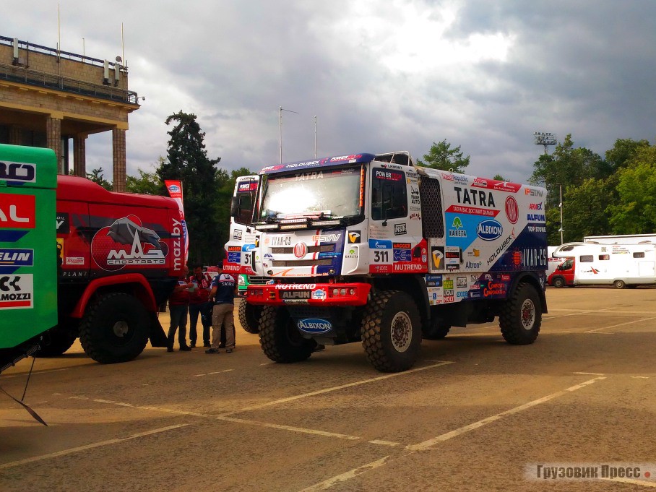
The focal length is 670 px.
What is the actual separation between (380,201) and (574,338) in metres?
6.90

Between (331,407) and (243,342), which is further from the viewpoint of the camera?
(243,342)

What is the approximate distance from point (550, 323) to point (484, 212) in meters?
7.02

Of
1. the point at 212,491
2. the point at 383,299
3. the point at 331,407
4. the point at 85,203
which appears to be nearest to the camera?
the point at 212,491

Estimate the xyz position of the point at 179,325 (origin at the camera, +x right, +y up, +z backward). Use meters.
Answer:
(-3.13, -1.68, -14.16)

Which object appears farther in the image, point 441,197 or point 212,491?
point 441,197

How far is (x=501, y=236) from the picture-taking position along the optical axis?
1305cm

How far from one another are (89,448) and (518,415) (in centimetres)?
435

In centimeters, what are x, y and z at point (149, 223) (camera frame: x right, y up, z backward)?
(-348, 44, -1310)

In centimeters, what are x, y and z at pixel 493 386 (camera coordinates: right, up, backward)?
(220, -187, -897)

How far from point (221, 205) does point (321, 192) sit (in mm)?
51439

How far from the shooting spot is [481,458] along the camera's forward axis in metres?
5.66

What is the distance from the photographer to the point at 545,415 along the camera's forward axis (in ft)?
23.5

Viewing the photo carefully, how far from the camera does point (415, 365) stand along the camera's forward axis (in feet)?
35.8

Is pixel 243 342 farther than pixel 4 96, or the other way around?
pixel 4 96

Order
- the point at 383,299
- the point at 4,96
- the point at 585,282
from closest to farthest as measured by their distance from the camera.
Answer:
the point at 383,299
the point at 4,96
the point at 585,282

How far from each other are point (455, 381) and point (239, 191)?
408 inches

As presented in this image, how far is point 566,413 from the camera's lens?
7.24 meters

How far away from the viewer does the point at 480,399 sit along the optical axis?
8118 millimetres

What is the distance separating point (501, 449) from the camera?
5931 millimetres

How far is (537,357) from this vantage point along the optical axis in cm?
1168

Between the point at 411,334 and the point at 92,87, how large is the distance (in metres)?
35.2

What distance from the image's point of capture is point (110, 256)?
12255mm
